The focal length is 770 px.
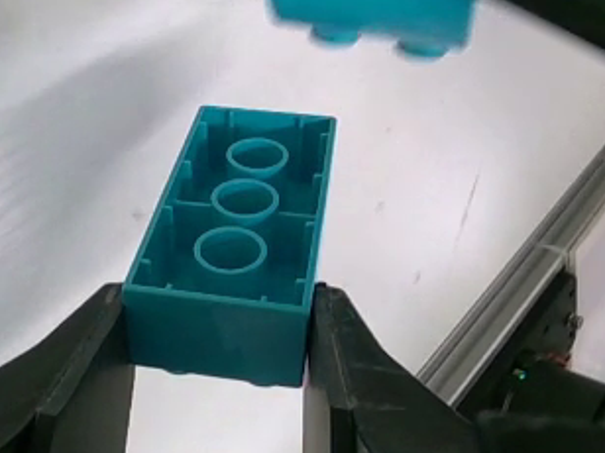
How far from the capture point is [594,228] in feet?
1.870

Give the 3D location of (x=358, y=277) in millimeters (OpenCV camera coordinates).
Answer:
(25, 23, 354)

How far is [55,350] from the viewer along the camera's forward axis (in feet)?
0.344

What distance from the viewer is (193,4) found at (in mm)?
239

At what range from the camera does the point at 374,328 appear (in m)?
0.377

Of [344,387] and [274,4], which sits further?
[274,4]

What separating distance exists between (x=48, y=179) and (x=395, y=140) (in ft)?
0.592

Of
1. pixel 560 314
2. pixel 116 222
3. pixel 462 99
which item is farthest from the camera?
pixel 560 314

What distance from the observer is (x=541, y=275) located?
51.3 cm

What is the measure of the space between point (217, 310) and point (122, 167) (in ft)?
0.383

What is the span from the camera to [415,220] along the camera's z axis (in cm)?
38.2

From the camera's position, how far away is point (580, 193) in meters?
0.555

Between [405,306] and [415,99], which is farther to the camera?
[405,306]

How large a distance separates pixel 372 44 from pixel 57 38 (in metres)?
0.149

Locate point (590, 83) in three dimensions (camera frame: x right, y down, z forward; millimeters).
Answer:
(186, -93, 518)

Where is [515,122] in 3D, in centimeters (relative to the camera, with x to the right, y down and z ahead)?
(11.9, -5.9, 44.5)

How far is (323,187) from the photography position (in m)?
0.156

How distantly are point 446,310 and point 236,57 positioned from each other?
227 millimetres

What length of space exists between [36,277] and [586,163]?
436mm

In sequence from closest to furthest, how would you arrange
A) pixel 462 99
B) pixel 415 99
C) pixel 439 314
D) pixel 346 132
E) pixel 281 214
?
pixel 281 214 → pixel 346 132 → pixel 415 99 → pixel 462 99 → pixel 439 314

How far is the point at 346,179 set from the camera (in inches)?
12.90

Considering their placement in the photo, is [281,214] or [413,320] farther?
[413,320]

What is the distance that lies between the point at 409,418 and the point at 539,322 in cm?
45.1
